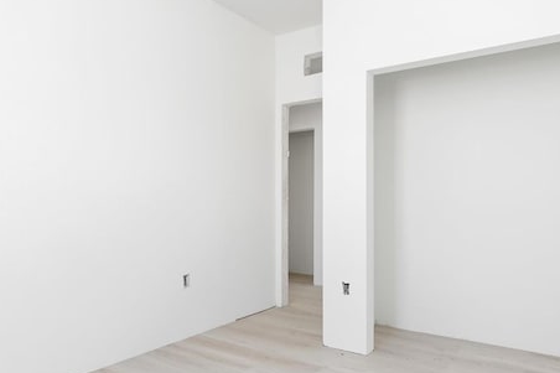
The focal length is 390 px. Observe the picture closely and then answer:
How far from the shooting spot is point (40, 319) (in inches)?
105

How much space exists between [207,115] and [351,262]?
1914 mm

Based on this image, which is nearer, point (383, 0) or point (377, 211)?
point (383, 0)

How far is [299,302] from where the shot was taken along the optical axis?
15.0 feet

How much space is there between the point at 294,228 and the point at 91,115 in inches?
153

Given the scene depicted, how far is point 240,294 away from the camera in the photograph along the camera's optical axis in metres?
4.09

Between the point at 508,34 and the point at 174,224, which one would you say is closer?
the point at 508,34

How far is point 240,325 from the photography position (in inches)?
152

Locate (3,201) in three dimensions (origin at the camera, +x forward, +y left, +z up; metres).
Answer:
(2.55, 1.64, -0.09)

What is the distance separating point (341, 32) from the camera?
318 cm

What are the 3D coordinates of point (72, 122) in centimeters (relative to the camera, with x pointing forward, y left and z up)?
(288, 140, 44)

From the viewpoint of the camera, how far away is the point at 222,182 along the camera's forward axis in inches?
155

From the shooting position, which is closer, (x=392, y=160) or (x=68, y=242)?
(x=68, y=242)

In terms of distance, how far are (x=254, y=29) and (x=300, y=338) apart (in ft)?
10.5

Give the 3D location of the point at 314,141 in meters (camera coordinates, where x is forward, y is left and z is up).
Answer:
(5.81, -0.53, 0.66)

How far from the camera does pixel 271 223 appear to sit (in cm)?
450

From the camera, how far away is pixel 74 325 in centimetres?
283

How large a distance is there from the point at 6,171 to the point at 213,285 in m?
1.90

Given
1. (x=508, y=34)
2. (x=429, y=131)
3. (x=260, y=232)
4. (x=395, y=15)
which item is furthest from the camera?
(x=260, y=232)

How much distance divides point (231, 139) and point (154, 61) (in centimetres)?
100

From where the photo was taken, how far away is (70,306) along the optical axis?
2.81m

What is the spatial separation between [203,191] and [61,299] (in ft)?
4.66

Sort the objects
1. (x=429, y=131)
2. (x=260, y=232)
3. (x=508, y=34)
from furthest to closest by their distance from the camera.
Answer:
1. (x=260, y=232)
2. (x=429, y=131)
3. (x=508, y=34)
